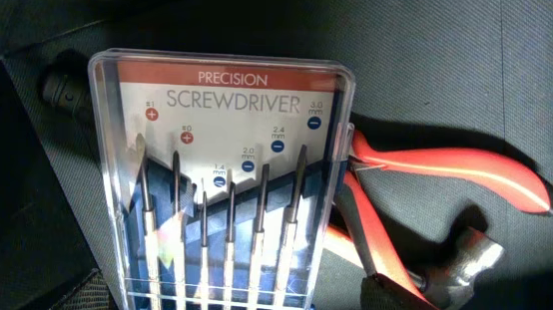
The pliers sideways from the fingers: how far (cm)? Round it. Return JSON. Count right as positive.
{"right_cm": 9}
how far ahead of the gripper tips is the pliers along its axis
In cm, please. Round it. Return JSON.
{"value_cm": 3}
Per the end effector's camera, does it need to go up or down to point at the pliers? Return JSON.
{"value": "up"}
